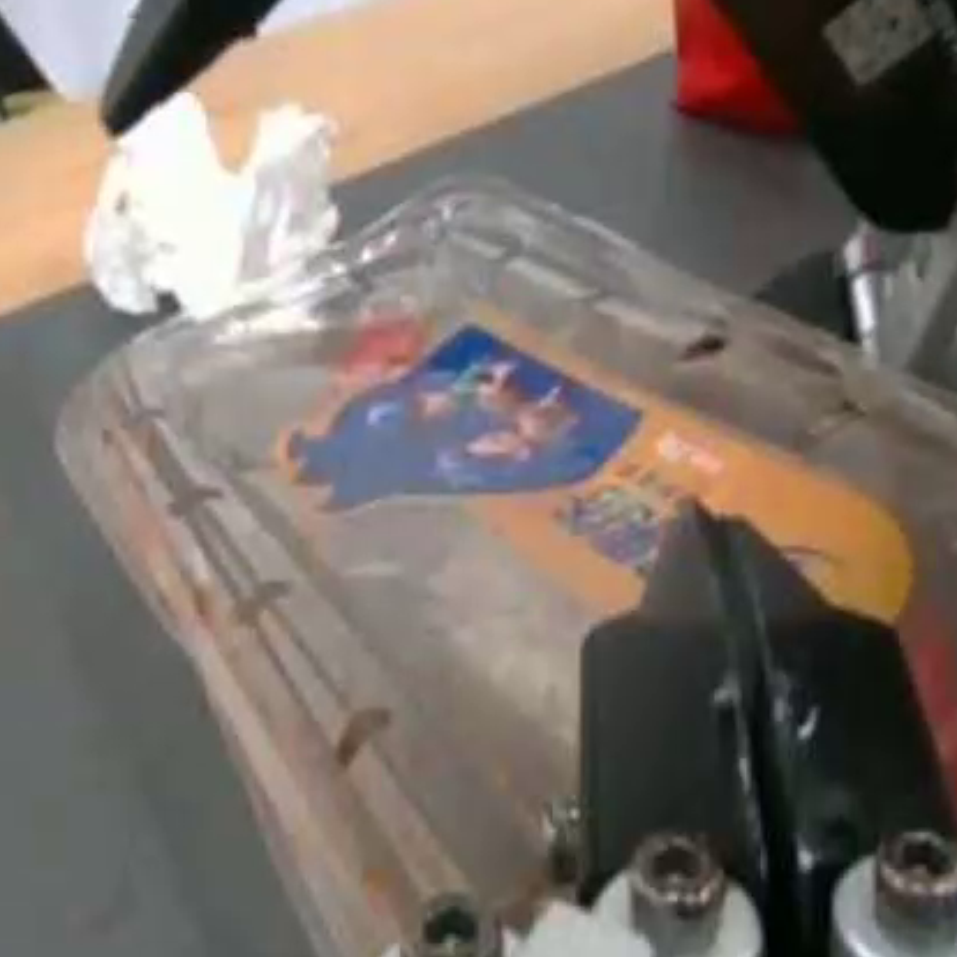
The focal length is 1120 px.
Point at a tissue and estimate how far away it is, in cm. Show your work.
Pixel: (186, 230)
Endpoints: (95, 204), (334, 204)
Span in pixels = 334 - 95 = 239 px
Actual span ~ 6.8 cm
Depth = focal length * actual span / span in pixels = 1120 * 6.8 / 239 = 31.9 cm
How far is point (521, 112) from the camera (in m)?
0.443
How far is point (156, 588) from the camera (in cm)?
23.1
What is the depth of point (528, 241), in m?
0.328
